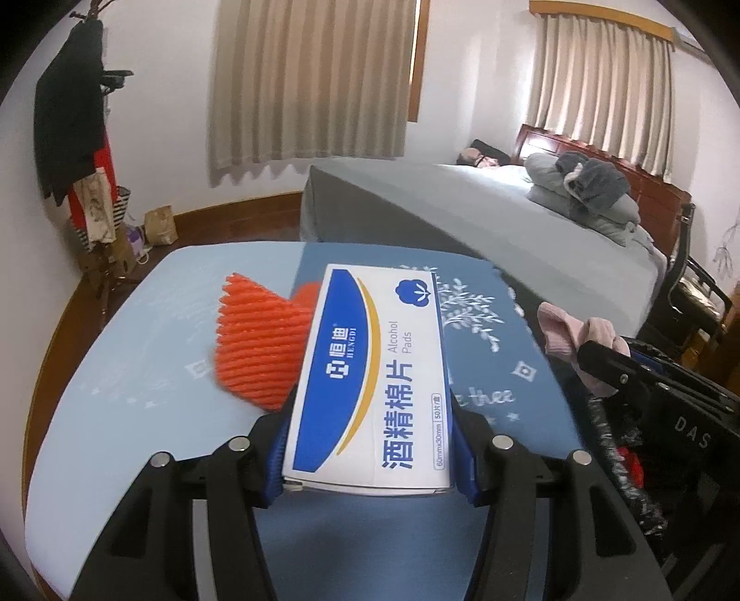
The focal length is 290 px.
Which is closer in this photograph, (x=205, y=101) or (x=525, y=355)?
(x=525, y=355)

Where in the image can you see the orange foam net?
(259,352)

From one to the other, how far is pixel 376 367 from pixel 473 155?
2.992 metres

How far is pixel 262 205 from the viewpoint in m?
1.903

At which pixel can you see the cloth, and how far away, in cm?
(490, 398), 25.0 cm

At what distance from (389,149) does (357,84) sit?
25.08 inches

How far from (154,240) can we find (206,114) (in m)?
0.927

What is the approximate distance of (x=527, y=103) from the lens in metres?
1.848

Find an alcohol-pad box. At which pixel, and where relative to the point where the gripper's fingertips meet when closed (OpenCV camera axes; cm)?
[370, 384], offset (0.1, -1.0, -3.2)

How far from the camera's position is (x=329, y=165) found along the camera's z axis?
140.8cm

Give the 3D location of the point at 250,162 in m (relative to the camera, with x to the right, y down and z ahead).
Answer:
(-0.824, -1.062, 1.626)

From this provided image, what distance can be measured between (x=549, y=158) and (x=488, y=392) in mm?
1668

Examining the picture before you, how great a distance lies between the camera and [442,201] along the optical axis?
0.955 metres

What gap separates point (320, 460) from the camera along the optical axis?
8.0 cm

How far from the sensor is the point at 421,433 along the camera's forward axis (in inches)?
3.45

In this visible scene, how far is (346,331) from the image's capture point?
4.47 inches

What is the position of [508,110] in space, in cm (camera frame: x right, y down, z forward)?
(143.8, -212.8, 209.5)

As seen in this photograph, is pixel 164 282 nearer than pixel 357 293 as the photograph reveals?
No

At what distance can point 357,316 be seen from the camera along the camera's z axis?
0.390 ft

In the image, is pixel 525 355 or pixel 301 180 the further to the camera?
pixel 301 180

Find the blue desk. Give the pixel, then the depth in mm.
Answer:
(139,370), 225 mm
